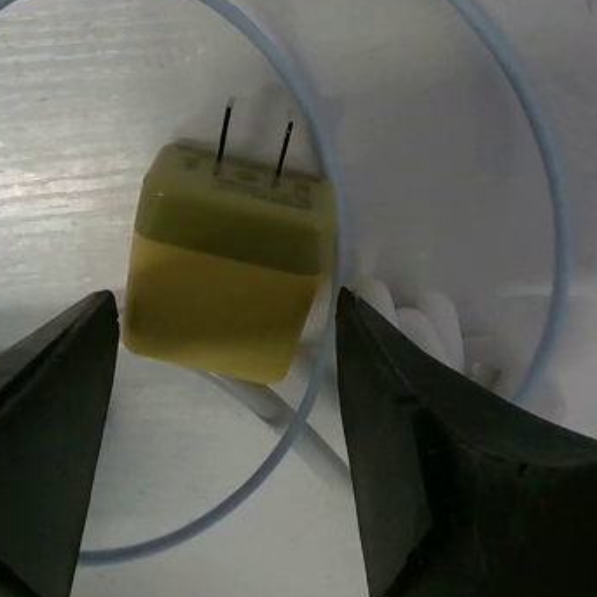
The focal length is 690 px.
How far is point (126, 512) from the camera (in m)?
0.212
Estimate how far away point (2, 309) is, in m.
0.184
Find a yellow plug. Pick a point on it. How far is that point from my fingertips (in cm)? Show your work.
Where the fingertips would meet: at (223, 310), depth: about 14.9 cm
Yellow plug: at (231, 233), depth: about 14.4 cm
Forward = object depth - fingertip depth = 14.4 - 14.9 = -0.5 cm
Right of the fingertips: about 0.2 cm
Down from the fingertips: about -1.7 cm
Distance = sqrt(forward^2 + right^2 + down^2) = sqrt((-0.5)^2 + 0.2^2 + (-1.7)^2) = 1.8 cm
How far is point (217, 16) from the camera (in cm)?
14.8
